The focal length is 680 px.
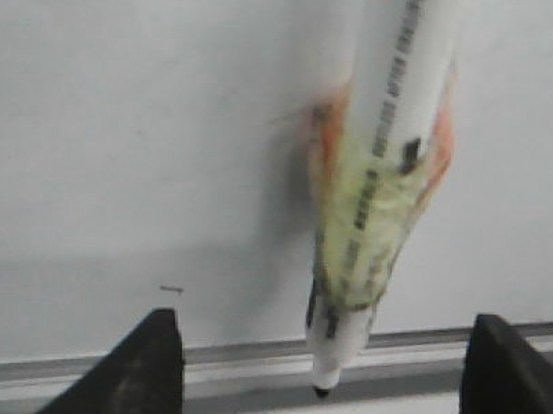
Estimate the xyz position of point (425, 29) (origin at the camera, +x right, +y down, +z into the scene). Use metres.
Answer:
(0.021, -0.025, 0.095)

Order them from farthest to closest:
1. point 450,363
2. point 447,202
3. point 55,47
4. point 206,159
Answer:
point 450,363 → point 447,202 → point 206,159 → point 55,47

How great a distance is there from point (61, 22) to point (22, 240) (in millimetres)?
55

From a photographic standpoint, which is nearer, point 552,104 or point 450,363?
point 552,104

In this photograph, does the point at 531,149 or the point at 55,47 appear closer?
the point at 55,47

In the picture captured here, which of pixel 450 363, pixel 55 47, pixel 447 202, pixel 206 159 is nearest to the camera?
pixel 55 47

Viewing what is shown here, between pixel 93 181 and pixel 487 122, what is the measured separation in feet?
0.279

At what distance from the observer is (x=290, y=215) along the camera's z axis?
0.522ft

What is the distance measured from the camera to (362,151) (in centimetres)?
11.3

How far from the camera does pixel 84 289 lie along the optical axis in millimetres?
167

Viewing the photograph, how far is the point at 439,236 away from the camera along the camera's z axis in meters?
0.174

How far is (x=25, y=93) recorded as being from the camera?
125 mm

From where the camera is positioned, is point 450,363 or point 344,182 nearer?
point 344,182

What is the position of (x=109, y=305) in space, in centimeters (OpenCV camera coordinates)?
(-4.1, 2.4, 17.3)

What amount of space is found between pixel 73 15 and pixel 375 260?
69 mm

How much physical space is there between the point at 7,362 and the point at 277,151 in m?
0.093

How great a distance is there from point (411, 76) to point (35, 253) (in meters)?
0.096

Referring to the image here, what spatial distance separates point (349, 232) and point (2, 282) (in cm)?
8.3

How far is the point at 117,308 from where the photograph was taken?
17.4cm

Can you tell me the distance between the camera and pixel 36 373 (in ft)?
0.609

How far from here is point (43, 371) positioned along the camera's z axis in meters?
0.186

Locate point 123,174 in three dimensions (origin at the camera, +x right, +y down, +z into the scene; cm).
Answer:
(-3.1, -0.7, 14.2)

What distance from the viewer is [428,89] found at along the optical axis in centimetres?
10.3
